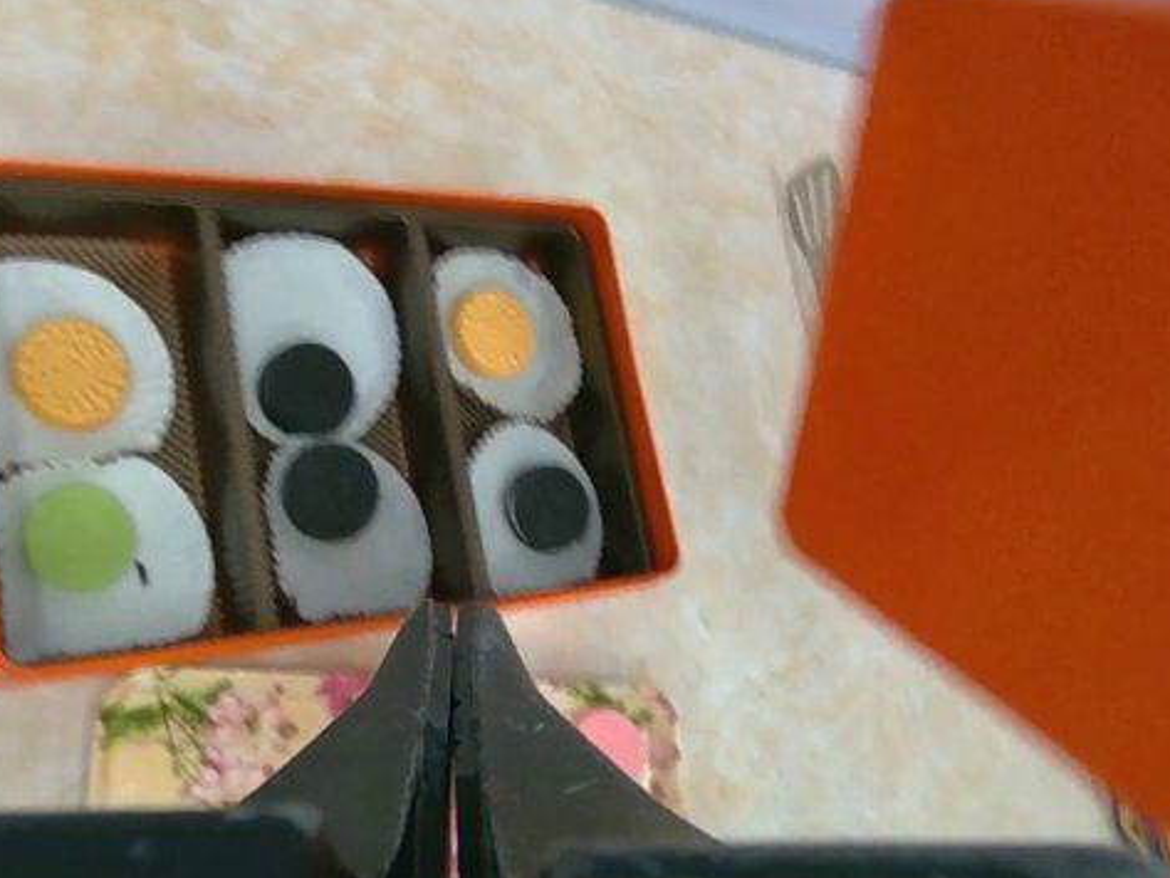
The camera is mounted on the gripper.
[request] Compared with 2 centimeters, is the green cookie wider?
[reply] Yes
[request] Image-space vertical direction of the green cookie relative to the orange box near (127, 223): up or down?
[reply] down
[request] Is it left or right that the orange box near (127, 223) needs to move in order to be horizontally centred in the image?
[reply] right
